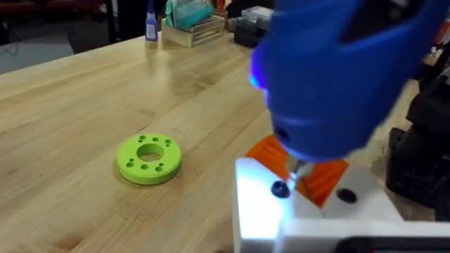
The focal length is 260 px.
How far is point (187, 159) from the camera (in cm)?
39.2
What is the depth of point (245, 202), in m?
0.106
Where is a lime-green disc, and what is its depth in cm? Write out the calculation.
Location: (144, 172)
Edges: (117, 159), (181, 159)
Apparent size = 181 - 117 = 64 px
True size ~ 8.5 cm
Distance from the camera = focal length * true size / apparent size = 260 * 8.5 / 64 = 34.5 cm
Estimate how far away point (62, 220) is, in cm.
28.8
